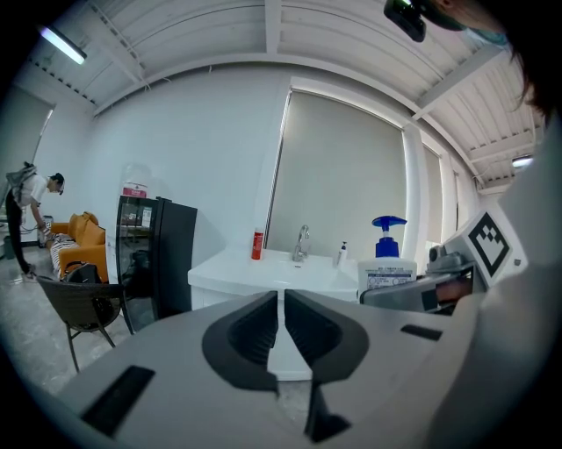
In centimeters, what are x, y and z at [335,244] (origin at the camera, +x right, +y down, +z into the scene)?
(48.5, 17.7, 115.2)

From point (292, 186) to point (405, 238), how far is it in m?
1.495

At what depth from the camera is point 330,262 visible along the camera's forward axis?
971 mm

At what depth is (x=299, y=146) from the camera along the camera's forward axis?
112.2 centimetres

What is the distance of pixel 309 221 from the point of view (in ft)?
3.707

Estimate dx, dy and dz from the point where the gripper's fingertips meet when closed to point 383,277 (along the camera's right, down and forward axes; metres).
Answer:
(0.102, 0.004, 0.008)

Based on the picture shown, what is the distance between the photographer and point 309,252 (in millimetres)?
1128

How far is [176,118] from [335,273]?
6.232ft

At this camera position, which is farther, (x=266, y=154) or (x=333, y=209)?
(x=333, y=209)

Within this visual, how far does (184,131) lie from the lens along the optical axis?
0.878 meters

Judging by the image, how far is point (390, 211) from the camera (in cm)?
123.4

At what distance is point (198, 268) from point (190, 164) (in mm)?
880

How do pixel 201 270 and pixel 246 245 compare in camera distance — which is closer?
pixel 201 270

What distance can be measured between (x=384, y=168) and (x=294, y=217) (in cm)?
120.6

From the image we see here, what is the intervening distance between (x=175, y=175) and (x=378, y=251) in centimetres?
131.0

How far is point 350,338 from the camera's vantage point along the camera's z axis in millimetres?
40

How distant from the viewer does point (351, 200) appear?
1.171 m

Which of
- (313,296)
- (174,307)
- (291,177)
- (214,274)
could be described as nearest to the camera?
(313,296)

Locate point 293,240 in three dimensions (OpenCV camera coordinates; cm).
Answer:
(10.1, 13.6, 111.7)

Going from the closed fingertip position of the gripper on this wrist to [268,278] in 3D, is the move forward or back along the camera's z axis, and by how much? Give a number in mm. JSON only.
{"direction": "forward", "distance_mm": 438}

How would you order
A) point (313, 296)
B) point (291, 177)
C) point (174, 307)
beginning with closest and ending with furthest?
point (313, 296) → point (174, 307) → point (291, 177)

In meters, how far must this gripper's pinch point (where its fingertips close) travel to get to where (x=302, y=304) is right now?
0.030

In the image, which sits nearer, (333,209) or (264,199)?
(264,199)

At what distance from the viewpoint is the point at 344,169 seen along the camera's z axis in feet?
3.816

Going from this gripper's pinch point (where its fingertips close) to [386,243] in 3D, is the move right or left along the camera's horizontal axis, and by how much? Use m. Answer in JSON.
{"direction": "right", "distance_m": 0.121}

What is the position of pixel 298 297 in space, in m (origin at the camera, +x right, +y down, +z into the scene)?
(0.012, 0.054, 0.089)

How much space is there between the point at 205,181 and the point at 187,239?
450 millimetres
